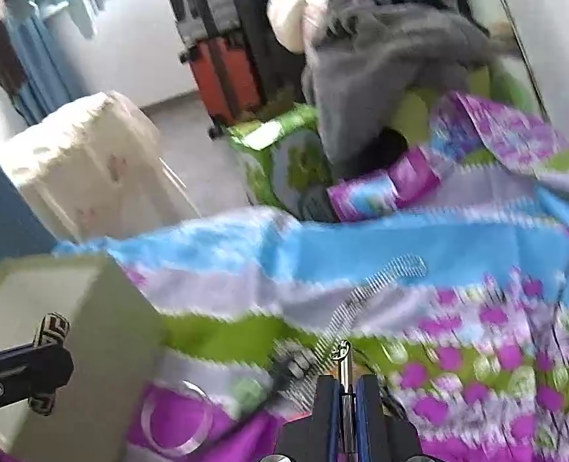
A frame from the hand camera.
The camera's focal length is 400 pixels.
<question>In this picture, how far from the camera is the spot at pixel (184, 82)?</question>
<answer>2.233m.</answer>
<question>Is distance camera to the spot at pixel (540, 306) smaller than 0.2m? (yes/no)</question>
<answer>No.</answer>
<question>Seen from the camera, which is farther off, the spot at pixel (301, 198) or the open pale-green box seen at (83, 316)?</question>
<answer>The spot at pixel (301, 198).</answer>
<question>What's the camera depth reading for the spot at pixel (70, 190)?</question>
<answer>0.638m.</answer>
